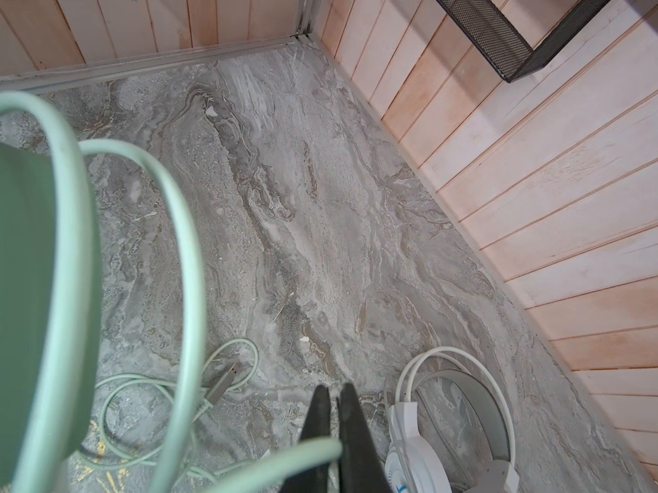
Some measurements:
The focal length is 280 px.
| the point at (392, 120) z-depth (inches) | 24.1 |
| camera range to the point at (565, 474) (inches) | 17.5 |
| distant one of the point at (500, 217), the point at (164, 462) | point at (500, 217) |
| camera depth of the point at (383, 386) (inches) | 15.8 |
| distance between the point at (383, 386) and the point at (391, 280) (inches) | 6.0 |
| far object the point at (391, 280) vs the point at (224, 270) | point at (391, 280) |
